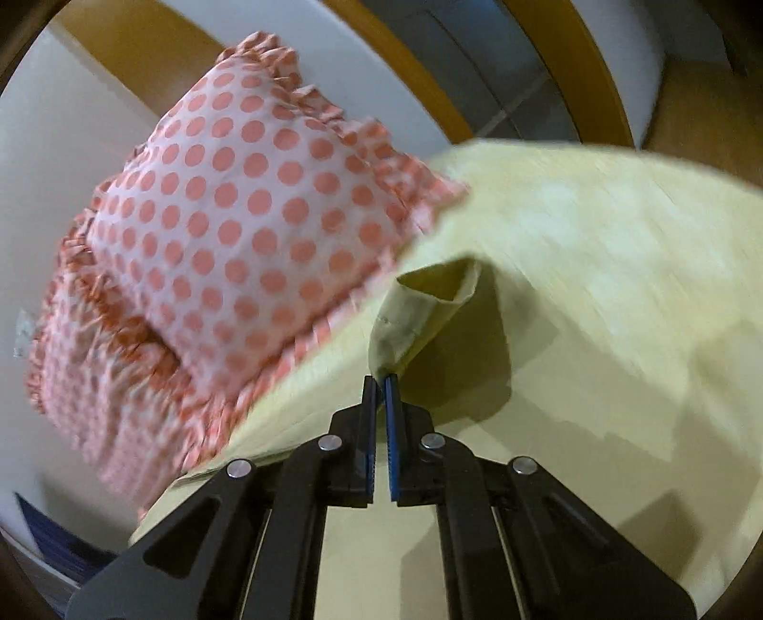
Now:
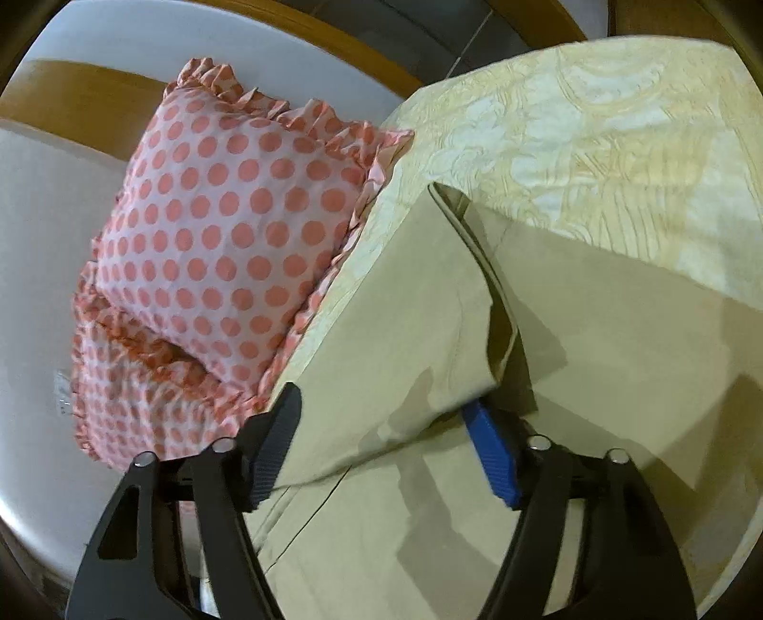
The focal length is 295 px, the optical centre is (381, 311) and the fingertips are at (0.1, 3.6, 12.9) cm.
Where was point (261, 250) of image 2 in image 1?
[280, 263]
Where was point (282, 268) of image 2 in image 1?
[297, 289]
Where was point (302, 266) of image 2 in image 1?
[318, 292]
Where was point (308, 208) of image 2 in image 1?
[342, 233]
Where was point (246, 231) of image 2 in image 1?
[270, 237]
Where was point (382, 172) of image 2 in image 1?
[429, 221]
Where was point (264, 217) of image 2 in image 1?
[294, 228]
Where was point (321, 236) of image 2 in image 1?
[348, 267]
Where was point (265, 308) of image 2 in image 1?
[267, 325]
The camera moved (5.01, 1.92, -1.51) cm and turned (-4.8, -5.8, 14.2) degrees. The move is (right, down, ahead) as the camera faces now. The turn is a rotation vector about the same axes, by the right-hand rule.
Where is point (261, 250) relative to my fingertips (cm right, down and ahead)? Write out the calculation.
Same point in image 1: (280, 263)
Lens distortion: too large to triangulate
Depth ≈ 31.2 cm
Right of the camera ≈ -13.7 cm
Down from the camera ≈ -6.9 cm
Offset = (right, down, depth) − fingertips = (-13.7, -6.9, 31.2) − (0.1, 3.6, 12.9) = (-13.8, -10.5, 18.3) cm
Between the fingers? no
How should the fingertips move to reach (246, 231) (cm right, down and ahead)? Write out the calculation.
Same point in image 1: (270, 237)
Lens distortion: too large to triangulate
Depth ≈ 30.2 cm
Right of the camera ≈ -15.4 cm
Down from the camera ≈ -9.1 cm
Offset = (right, down, depth) − fingertips = (-15.4, -9.1, 30.2) − (0.1, 3.6, 12.9) = (-15.5, -12.7, 17.3) cm
Between the fingers? no
